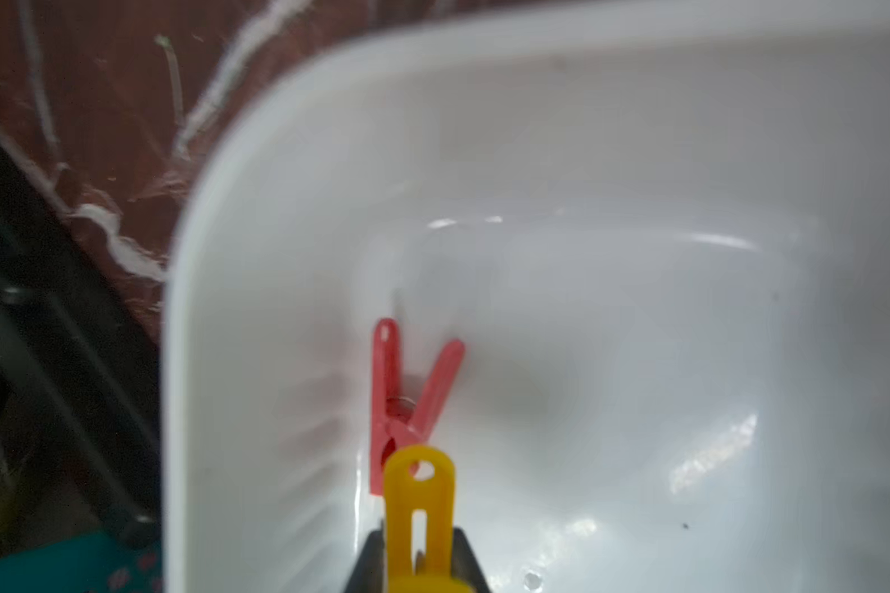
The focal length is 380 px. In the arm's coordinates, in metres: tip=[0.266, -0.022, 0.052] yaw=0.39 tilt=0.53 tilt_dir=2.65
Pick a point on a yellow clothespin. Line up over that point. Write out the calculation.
Yellow clothespin: at (420, 501)
Going straight down, the gripper lands at: (452, 484)
Error right in the picture ≈ 0.006 m (as if seen from straight overhead; perspective puts the point's pixel left of the landing spot)
Error up in the picture ≈ 0.019 m (as if seen from straight overhead; perspective puts the point's pixel below the landing spot)
Picture right, in the arm's axes = (cos(yaw), sin(yaw)) = (cos(0.39), sin(0.39)) = (0.925, 0.380)
Picture up, in the arm's axes = (-sin(yaw), cos(yaw)) = (-0.380, 0.925)
Move = error right * picture right + error up * picture up = 0.006 * (0.925, 0.380) + 0.019 * (-0.380, 0.925) = (-0.002, 0.020) m
Goal = tip + move = (0.266, -0.022) + (-0.002, 0.020) = (0.264, -0.002) m
Length of the move = sqrt((-0.002)^2 + 0.020^2) = 0.02010 m
Lined up already (within 0.02 m)? 0.02010 >= 0.02, so no
